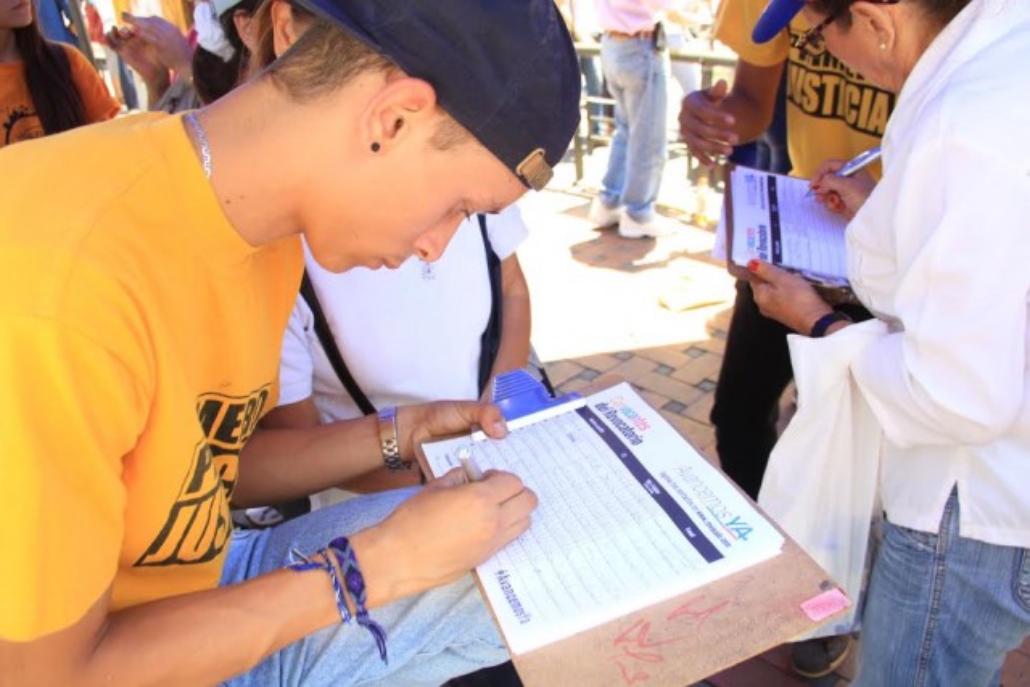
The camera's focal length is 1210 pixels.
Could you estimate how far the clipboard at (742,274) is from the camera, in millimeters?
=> Roughly 1431 mm from the viewpoint.
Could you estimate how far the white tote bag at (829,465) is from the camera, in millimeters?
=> Roughly 1339 mm from the viewpoint.
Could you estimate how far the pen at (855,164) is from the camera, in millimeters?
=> Roughly 1509 mm from the viewpoint.
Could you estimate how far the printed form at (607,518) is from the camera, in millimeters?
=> Roughly 1104 mm from the viewpoint.
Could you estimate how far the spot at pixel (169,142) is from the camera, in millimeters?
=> Roughly 1029 mm from the viewpoint.
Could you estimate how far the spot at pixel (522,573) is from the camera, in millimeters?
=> Roughly 1070 mm from the viewpoint.
